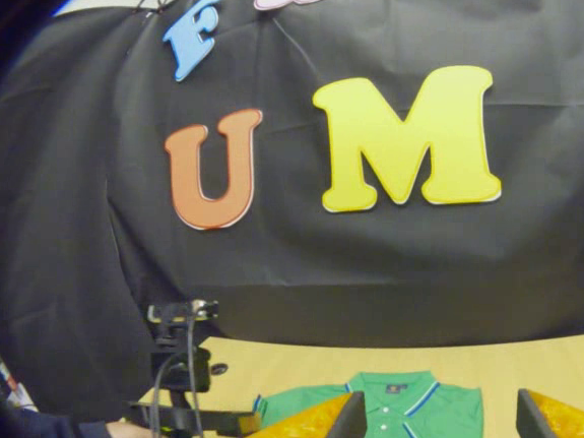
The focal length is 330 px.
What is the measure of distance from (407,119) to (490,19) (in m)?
0.332

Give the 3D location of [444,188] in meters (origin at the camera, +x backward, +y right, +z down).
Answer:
(-0.560, 0.279, -0.069)

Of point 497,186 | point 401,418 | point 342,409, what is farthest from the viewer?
point 497,186

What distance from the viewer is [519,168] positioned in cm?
48.8

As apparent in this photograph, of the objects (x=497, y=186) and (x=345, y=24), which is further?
(x=345, y=24)

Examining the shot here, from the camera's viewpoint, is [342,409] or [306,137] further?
[306,137]

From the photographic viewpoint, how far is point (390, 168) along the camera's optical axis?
1.990 feet

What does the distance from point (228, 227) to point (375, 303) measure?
0.394 m

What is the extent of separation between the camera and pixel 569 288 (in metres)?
0.460

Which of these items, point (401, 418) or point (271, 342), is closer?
point (401, 418)

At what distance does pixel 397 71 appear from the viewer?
590mm

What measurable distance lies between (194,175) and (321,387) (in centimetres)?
62.4

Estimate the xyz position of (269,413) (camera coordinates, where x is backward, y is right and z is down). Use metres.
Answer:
(-0.509, -0.080, 0.386)

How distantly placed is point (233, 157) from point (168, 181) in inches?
8.77

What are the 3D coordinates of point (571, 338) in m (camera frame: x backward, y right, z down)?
(-0.461, 0.575, 0.294)

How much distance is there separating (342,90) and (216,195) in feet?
1.279

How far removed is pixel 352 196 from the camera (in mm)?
647

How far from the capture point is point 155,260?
33.17 inches

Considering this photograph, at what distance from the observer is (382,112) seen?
0.608 metres

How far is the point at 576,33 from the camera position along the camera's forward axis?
39.0cm

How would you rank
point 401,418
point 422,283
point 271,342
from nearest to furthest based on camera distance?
point 401,418, point 422,283, point 271,342

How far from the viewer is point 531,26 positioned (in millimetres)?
444

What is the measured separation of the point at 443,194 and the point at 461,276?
18.9 cm
